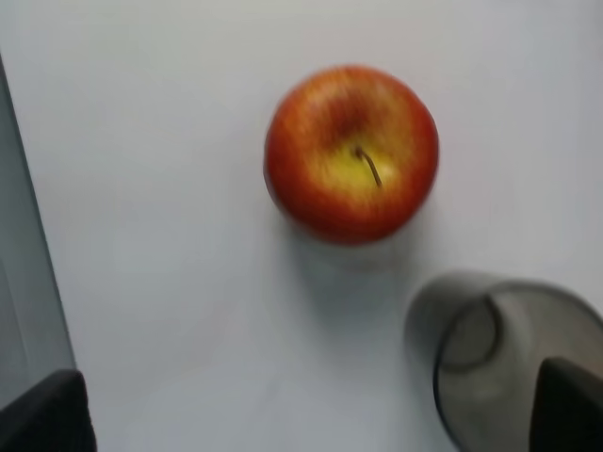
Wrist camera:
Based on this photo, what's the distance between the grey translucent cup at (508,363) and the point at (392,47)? Taking depth into account, the grey translucent cup at (508,363) and the point at (392,47) are 171 mm apart.
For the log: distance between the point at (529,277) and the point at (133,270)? The distance of the point at (529,277) from the point at (133,270) is about 212 mm.
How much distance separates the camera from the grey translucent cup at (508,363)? From the viewpoint of this photo, the grey translucent cup at (508,363) is 294 mm away.
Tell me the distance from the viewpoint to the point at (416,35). The image puts the point at (416,35) at a depth of 292 mm.
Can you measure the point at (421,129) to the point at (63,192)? Taking depth into account, the point at (421,129) and the point at (63,192) are 191 mm apart.
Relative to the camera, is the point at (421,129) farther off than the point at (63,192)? no
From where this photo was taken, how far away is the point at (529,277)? The point at (529,277) appears at a camera distance of 308 mm.
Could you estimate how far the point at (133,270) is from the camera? The estimated depth of the point at (133,270) from the camera is 311 mm.
